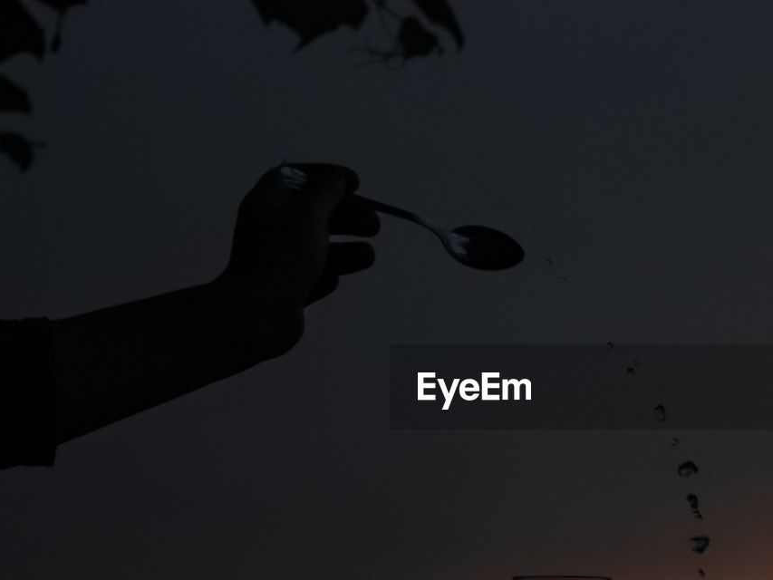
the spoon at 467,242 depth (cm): 115.8
